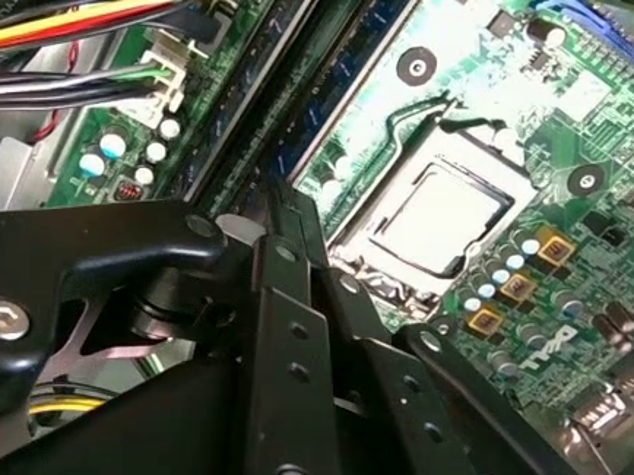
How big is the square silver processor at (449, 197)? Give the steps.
Actual span ≈ 5.5 cm
Opposite edges: (386, 275), (490, 148)
Apparent span = √((490 − 386)² + (275 − 148)²) = 164 px
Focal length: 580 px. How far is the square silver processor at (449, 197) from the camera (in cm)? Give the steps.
Depth = focal length × actual span ÷ apparent span = 580 × 5.5 ÷ 164 = 19.5 cm
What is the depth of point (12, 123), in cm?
19.4
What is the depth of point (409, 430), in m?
0.09
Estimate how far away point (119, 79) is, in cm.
14.0
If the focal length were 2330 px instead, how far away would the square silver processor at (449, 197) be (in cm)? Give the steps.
Depth = focal length × actual span ÷ apparent span = 2330 × 5.5 ÷ 164 = 78.1 cm
